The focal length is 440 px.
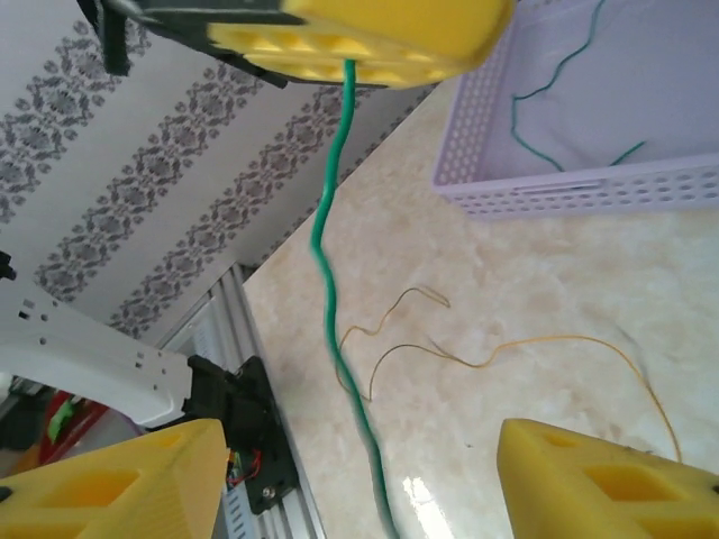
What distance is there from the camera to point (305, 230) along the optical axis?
69.8 cm

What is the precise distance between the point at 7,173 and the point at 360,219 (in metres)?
0.463

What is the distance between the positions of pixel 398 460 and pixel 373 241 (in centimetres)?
27.7

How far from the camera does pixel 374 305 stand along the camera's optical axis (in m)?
0.538

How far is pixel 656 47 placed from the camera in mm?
454

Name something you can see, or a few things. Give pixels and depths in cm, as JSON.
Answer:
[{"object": "purple basket", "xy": [584, 185], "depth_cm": 36.1}]

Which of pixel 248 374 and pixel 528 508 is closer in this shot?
pixel 528 508

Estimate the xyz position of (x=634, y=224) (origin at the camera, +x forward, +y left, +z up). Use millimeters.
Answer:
(393, -246, 45)

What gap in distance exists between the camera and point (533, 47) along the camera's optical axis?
22.21 inches

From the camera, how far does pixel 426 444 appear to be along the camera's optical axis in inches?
16.52

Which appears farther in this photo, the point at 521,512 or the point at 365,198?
the point at 365,198

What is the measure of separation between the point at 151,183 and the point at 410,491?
1.774 ft

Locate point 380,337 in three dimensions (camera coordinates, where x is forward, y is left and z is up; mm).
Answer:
(512, -24, -73)

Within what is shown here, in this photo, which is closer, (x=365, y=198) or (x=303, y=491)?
(x=303, y=491)

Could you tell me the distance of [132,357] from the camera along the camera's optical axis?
0.399m

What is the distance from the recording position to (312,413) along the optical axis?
20.54 inches

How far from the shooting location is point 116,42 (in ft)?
0.452

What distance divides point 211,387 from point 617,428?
385 millimetres
